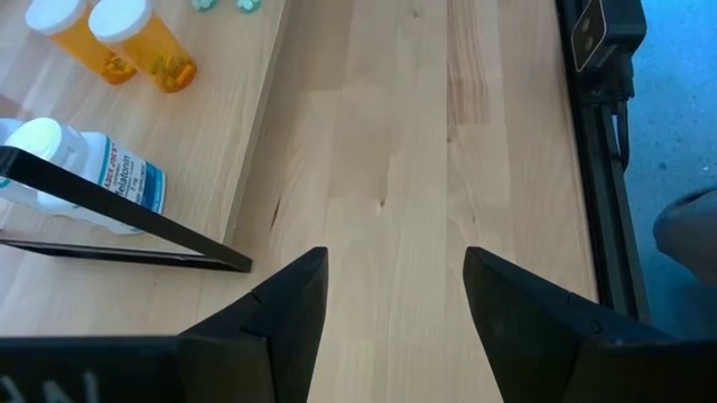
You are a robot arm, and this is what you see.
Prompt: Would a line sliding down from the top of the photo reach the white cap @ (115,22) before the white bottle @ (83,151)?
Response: yes

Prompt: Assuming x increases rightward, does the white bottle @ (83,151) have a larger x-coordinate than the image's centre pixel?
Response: no

